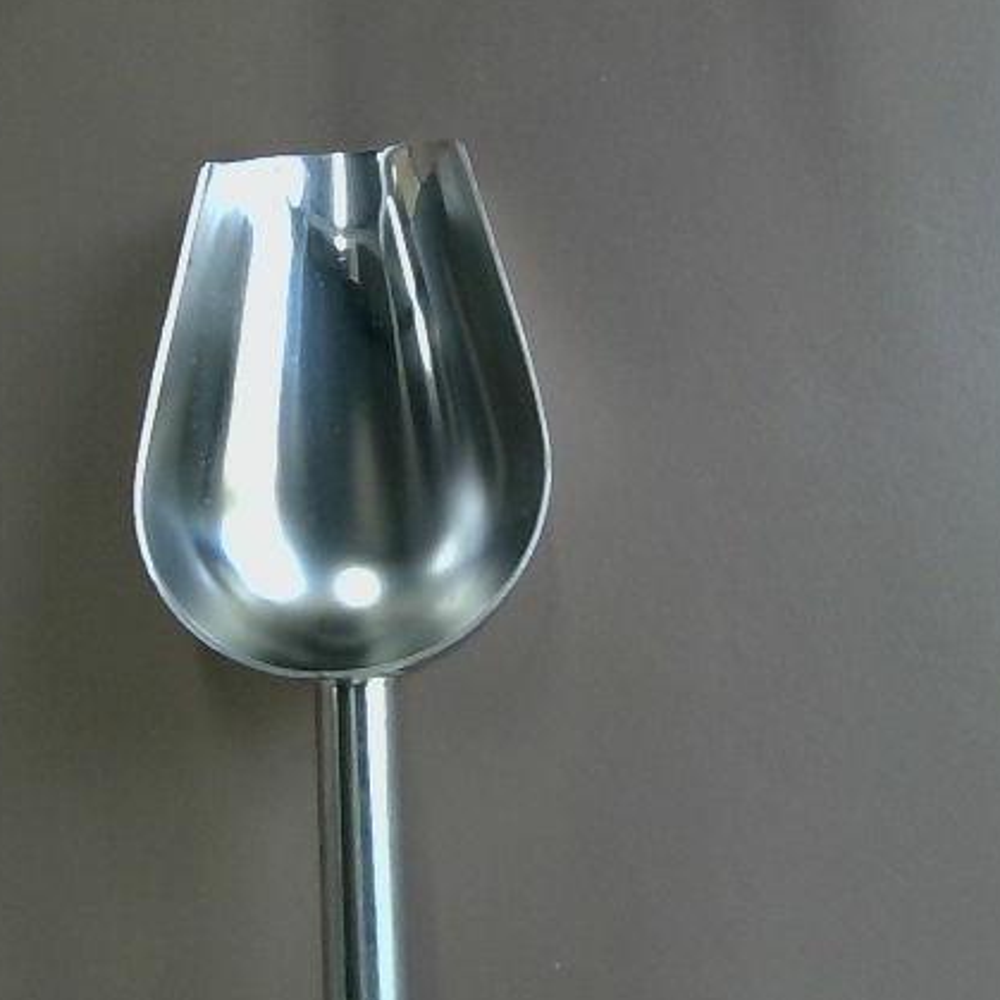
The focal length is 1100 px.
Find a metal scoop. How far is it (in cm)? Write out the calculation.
Pixel: (347, 457)
Edges: (145, 562), (488, 611)
Apparent size = sqrt((488 - 145)^2 + (611 - 562)^2) = 346 px
Actual size: about 8.0 cm
Distance = focal length * actual size / apparent size = 1100 * 8.0 / 346 = 25.4 cm
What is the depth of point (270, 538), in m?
0.271
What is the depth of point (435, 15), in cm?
31.0
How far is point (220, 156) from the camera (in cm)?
31.0
